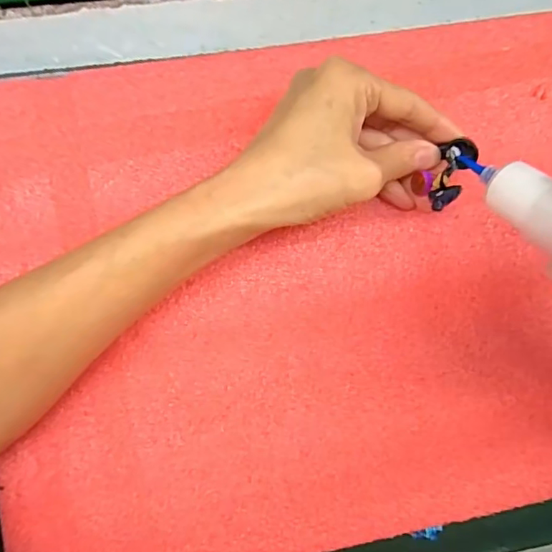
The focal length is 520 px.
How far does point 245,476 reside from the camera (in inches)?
10.43

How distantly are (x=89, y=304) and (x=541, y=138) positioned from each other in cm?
24.9

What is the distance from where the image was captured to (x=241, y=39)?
0.963 ft

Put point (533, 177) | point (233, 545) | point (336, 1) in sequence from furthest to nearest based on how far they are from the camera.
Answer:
point (336, 1) > point (233, 545) > point (533, 177)

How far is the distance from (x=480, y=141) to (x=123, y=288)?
0.662 ft

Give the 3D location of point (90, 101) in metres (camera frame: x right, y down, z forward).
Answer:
(-0.094, -0.089, 0.278)

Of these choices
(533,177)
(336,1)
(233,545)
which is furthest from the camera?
(336,1)

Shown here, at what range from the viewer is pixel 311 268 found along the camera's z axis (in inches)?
10.81

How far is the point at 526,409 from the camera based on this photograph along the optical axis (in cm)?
27.0

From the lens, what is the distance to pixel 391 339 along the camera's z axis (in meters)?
0.273

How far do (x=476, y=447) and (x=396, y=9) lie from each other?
24.8 cm

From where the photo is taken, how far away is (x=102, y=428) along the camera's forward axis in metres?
0.266

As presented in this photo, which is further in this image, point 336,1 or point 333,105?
point 336,1

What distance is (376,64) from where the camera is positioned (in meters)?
0.281

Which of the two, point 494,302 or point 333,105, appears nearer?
point 333,105

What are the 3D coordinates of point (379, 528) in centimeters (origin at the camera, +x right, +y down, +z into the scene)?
(5.5, 13.4, 26.3)

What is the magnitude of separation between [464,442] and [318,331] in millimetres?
100

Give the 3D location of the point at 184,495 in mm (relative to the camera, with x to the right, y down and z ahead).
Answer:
(-46, 114, 264)

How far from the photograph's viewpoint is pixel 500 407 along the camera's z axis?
27.0 cm

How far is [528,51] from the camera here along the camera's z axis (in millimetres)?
285

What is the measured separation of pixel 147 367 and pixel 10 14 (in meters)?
0.200

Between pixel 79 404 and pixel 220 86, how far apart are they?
0.181 meters

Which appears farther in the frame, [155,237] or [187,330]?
[187,330]
